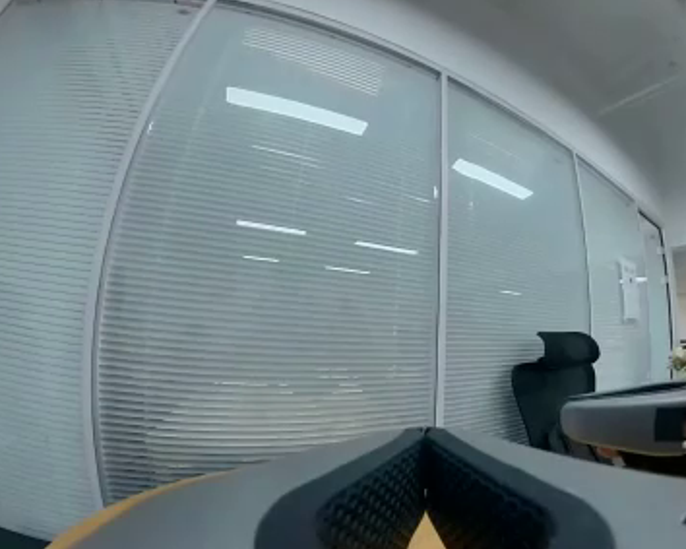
### Is the spot at pixel column 535, row 435 farther from the camera than the spot at pixel column 388, row 66?
No.

### In this picture, how far from the camera is the spot at pixel column 347, row 154? Round it.
41 inches.

### From where this photo was taken, how far away is the spot at pixel column 440, row 204? Round it.
44 inches.

### Estimate the camera's range to the spot at pixel column 293, row 144. Round it.
40 inches.

### The spot at pixel column 419, row 70 closer than 20 inches to the lens?
No.

### What's the 3D distance the spot at pixel column 293, row 144 to the spot at pixel column 419, row 70? Round it.
31 inches.

### Estimate the camera's range to the spot at pixel column 652, row 148. Round it.
83 inches.

